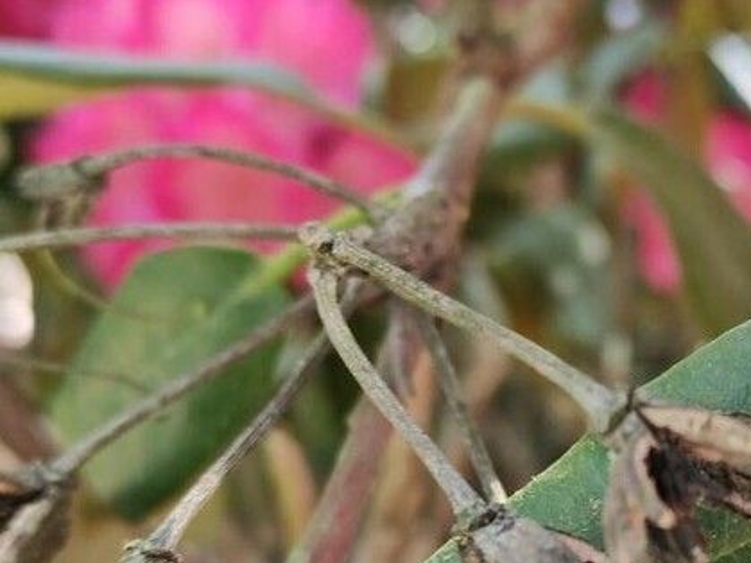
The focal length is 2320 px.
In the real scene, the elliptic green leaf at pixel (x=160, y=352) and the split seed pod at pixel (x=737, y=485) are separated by 0.11 meters, point to point.
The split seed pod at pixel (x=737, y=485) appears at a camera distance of 0.19 meters.
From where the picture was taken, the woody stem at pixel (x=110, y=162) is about 0.24 meters away.
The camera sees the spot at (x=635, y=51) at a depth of 0.41 meters.
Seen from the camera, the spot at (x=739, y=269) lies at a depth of 0.32 meters.
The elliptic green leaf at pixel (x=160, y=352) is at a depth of 0.28 meters.
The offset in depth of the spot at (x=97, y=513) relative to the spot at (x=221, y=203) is -0.05 meters.
